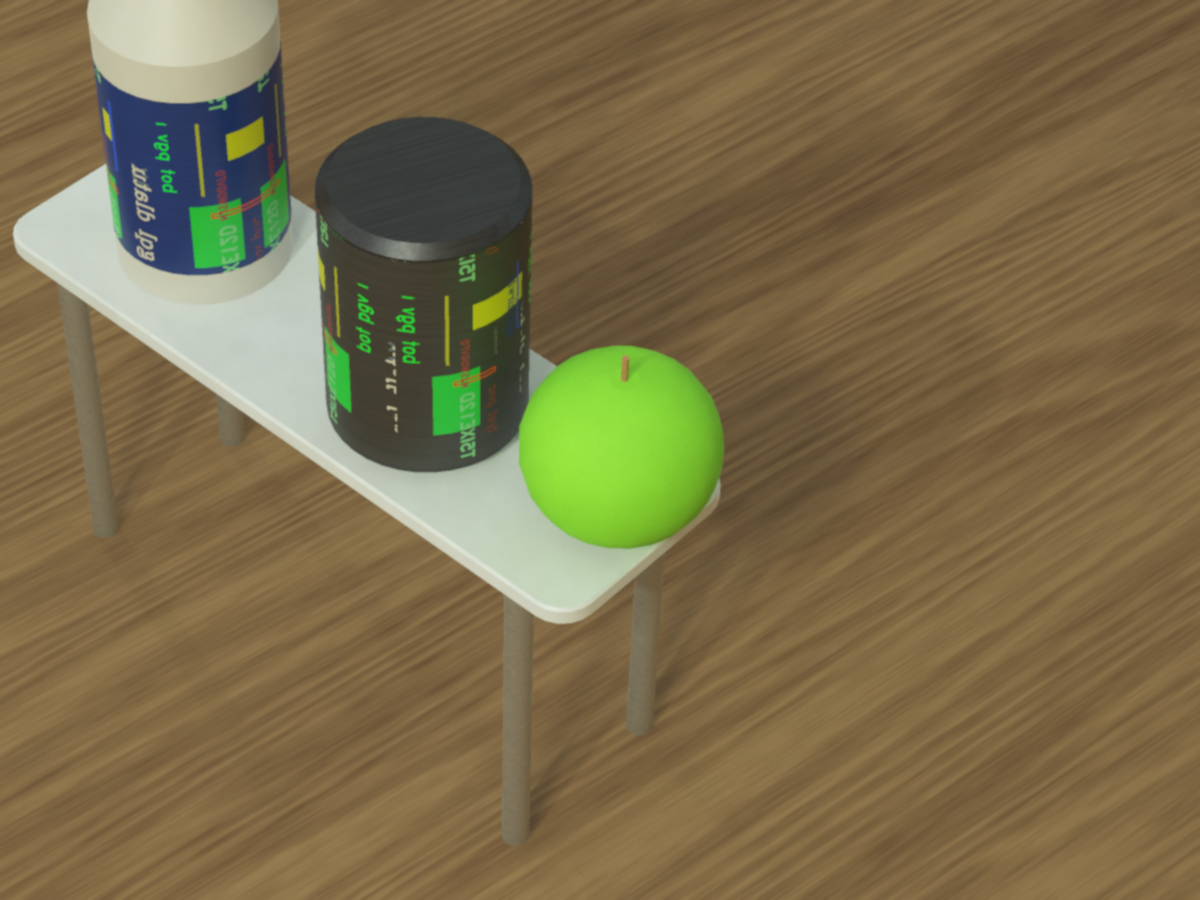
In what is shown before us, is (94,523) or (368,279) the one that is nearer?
(368,279)

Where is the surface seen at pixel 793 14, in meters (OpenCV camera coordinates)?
(0.101, -0.227, 1.461)

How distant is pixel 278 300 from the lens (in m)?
1.07

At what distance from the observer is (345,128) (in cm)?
138.5

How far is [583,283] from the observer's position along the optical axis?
1312mm

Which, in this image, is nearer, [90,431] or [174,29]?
[174,29]

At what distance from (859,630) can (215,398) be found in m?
0.31

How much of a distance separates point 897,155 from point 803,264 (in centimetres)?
9.6

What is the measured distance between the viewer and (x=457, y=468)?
100.2 cm

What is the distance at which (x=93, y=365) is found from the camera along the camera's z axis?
1.12 meters

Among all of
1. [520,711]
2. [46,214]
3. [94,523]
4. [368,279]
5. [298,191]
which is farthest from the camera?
[298,191]

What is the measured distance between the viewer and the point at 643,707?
1114 millimetres

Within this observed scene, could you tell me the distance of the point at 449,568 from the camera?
1186mm

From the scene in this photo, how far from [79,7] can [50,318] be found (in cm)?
23.4

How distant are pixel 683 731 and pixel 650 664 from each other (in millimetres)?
46

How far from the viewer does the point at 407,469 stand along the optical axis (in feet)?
3.28

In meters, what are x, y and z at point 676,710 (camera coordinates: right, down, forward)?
(0.031, 0.106, 1.136)

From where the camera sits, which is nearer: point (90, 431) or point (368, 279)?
point (368, 279)

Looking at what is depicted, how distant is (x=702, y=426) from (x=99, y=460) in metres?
0.32

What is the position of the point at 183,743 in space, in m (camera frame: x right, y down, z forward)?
(-0.166, 0.117, 1.117)

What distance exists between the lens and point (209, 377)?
1038 mm

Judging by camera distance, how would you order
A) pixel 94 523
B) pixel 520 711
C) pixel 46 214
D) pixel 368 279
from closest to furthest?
1. pixel 368 279
2. pixel 520 711
3. pixel 46 214
4. pixel 94 523

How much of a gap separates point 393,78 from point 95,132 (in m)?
0.15
